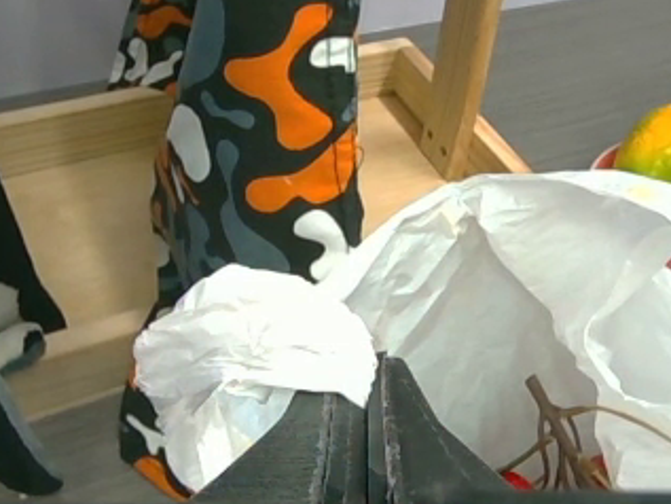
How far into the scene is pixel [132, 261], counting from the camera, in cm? 57.9cm.
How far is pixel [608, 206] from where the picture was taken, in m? It's about 0.314m away.
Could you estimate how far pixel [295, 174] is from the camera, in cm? The camera is 29.3cm from pixel [295, 174].
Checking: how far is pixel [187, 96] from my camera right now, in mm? Estimated at 302mm.
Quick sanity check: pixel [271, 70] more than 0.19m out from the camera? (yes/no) yes
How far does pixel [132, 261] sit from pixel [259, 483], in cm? Somewhere around 50.8cm.
